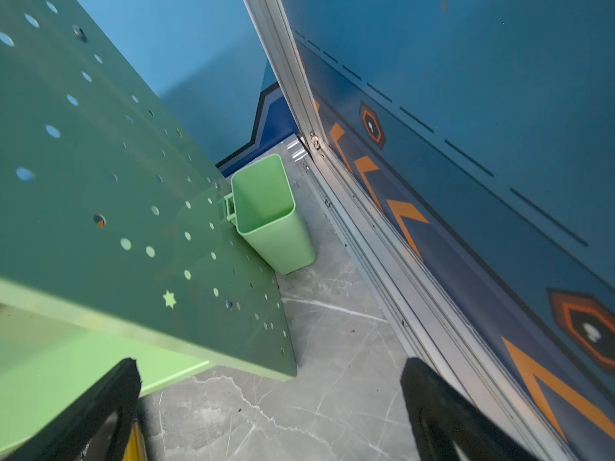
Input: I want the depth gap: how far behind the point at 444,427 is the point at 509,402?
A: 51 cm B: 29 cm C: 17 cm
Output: C: 17 cm
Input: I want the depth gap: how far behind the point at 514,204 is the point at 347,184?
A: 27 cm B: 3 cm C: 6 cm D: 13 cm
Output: A: 27 cm
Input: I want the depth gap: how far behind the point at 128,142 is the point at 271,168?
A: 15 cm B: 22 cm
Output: A: 15 cm
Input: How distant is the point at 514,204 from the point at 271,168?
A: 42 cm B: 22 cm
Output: B: 22 cm
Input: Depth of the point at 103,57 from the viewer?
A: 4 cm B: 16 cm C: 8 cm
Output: B: 16 cm
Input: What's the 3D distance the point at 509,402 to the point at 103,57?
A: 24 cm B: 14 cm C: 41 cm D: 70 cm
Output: C: 41 cm
